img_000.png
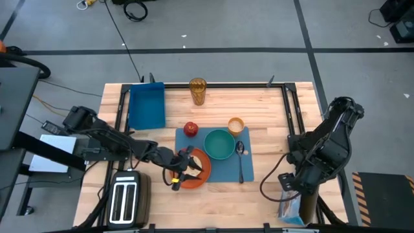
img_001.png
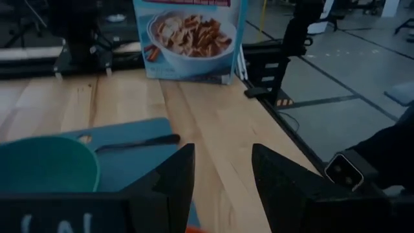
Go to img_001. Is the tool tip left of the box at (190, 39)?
no

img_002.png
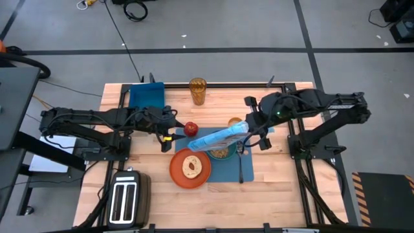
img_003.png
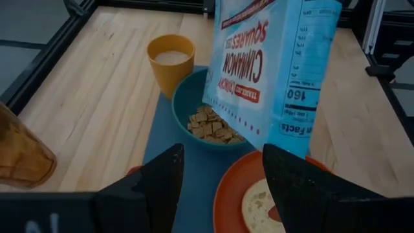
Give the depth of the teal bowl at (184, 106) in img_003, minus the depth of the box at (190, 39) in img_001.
-8.3 centimetres

